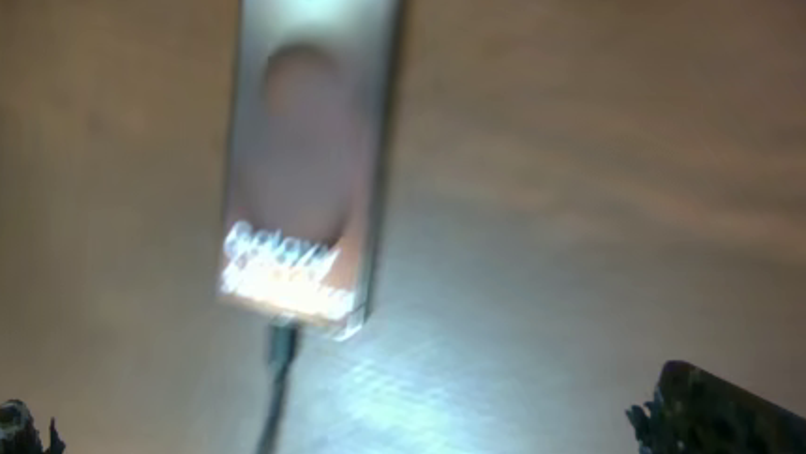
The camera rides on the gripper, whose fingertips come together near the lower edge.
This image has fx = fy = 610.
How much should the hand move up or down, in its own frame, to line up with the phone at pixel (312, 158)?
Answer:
2.5 cm down.
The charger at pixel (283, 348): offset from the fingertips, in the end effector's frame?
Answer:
2.1 cm left / 12.2 cm down / 18.2 cm forward.
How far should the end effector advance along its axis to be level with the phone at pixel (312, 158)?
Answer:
19.9 cm.
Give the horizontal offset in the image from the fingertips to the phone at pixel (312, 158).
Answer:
0.6 cm left.
